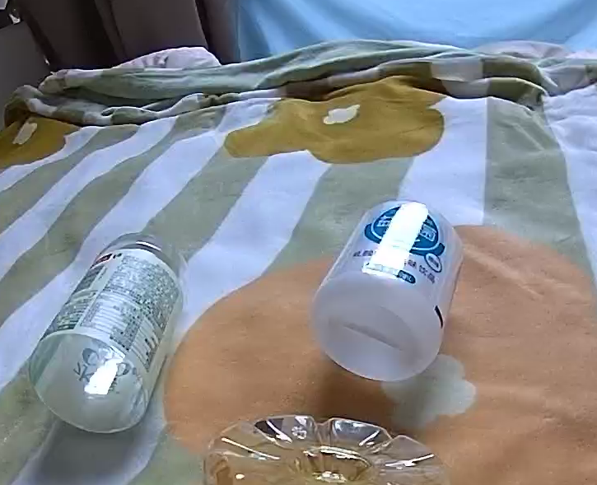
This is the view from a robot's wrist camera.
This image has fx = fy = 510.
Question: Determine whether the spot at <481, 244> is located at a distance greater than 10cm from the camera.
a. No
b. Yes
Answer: b. Yes

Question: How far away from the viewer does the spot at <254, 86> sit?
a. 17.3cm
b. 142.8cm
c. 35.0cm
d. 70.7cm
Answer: d. 70.7cm

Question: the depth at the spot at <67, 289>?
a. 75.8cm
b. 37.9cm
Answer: b. 37.9cm

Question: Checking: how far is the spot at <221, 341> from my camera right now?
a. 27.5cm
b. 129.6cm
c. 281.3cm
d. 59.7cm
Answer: a. 27.5cm

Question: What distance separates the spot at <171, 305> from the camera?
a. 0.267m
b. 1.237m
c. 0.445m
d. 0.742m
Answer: a. 0.267m

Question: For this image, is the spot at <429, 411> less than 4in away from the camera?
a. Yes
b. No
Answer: b. No

